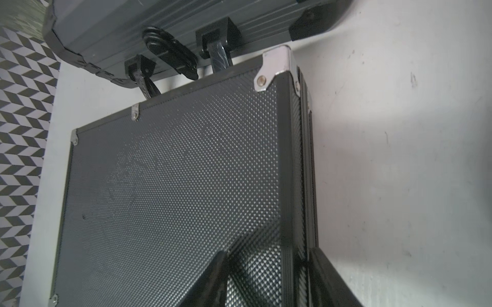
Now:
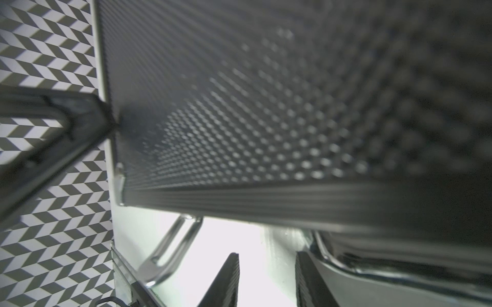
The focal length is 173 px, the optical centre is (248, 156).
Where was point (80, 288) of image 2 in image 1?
out of view
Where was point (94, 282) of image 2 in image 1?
out of view
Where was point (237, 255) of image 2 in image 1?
out of view
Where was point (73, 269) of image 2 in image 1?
out of view
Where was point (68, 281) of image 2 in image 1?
out of view
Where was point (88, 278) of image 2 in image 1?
out of view
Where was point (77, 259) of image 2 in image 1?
out of view
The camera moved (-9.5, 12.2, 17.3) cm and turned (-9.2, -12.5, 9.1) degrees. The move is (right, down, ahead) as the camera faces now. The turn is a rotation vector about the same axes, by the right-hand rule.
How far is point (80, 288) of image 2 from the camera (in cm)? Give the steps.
Match in image 1: out of view, so can't triangulate
Depth by eye ≈ 45.0 cm
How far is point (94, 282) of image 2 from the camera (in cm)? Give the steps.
Match in image 1: out of view, so can't triangulate
Depth by eye ≈ 46.9 cm
